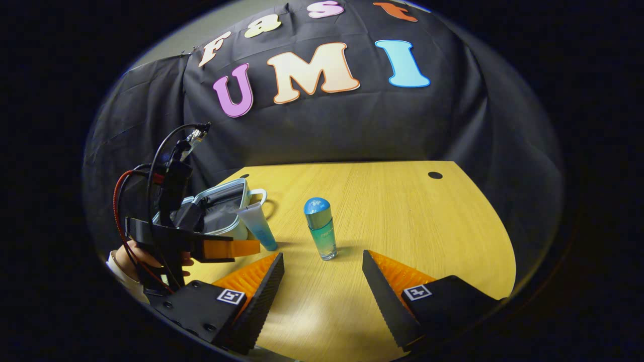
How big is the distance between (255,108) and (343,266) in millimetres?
804

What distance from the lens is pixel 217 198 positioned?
1.793ft

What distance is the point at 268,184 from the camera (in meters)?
0.651

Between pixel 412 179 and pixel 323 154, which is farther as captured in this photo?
pixel 323 154

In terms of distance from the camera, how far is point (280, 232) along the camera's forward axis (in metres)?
0.384

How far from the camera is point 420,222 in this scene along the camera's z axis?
304 millimetres

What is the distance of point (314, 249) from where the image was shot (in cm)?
31.5

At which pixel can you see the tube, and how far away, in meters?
(258, 226), 0.294 meters

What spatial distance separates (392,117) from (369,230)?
49.7 cm

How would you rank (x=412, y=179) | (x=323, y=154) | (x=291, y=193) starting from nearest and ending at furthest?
(x=412, y=179), (x=291, y=193), (x=323, y=154)

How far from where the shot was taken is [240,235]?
1.115 feet

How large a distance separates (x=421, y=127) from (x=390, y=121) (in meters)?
0.135

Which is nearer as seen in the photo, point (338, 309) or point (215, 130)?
point (338, 309)

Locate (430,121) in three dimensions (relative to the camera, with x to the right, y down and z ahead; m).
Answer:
(0.438, -0.304, 0.486)

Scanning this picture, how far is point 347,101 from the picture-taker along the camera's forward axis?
54.7 centimetres

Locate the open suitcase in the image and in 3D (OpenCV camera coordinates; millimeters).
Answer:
(221,209), at (-360, 87, 501)

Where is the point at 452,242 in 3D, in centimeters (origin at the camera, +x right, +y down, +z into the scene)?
(25.8, 12.1, 22.2)

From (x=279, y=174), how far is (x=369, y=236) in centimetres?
54.5

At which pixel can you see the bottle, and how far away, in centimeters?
(322, 229), 23.2 centimeters

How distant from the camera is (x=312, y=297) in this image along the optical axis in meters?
0.208
